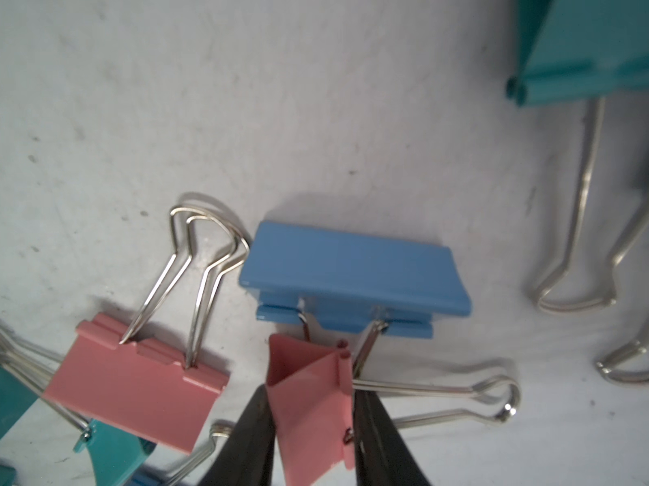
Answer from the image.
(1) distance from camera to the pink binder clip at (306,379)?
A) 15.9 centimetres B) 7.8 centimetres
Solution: B
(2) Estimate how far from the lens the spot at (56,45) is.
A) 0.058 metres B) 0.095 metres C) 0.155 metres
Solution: A
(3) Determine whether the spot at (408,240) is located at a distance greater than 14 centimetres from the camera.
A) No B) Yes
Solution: A
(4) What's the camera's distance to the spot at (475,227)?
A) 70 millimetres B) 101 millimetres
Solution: A
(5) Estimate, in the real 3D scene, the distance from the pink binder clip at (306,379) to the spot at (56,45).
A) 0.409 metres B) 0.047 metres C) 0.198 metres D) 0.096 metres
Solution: D
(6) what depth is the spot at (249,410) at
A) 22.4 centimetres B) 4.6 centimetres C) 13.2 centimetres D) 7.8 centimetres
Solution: D
